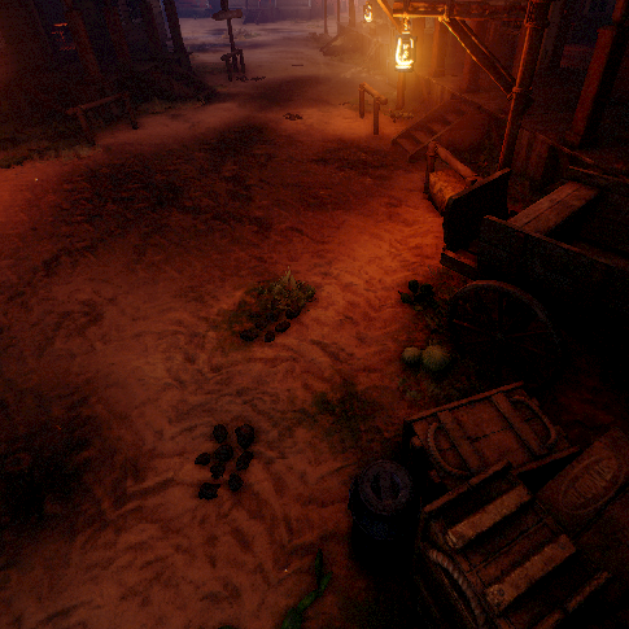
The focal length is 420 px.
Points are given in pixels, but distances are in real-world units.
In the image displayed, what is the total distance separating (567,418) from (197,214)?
617cm

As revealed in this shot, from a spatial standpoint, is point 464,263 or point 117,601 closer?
point 117,601

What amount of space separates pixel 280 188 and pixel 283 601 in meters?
6.55

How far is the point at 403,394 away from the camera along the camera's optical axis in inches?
161

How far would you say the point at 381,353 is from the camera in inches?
177

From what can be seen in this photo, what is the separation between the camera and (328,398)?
4.11 m

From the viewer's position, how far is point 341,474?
3555mm

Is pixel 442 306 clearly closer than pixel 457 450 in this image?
No

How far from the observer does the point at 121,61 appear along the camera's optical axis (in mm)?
12392

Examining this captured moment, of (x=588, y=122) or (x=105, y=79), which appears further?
(x=105, y=79)

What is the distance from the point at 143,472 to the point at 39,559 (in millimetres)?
799

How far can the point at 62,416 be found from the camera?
13.8 ft

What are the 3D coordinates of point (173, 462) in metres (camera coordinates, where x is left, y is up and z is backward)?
(1.17, -1.22, -3.75)

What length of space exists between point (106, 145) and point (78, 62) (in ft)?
21.3

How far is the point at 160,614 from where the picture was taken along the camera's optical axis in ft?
9.77

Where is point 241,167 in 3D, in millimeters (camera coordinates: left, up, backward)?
(1537, 3180, -8803)

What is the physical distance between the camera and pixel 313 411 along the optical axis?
4016 mm

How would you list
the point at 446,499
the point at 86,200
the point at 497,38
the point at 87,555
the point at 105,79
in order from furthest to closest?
the point at 105,79, the point at 497,38, the point at 86,200, the point at 87,555, the point at 446,499

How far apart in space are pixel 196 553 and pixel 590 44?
1989 centimetres

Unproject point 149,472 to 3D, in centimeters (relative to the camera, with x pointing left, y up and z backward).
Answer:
(134, -129, -370)

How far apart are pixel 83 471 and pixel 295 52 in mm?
22853

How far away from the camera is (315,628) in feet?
9.21

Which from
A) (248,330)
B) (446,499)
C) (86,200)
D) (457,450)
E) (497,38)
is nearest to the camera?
(446,499)
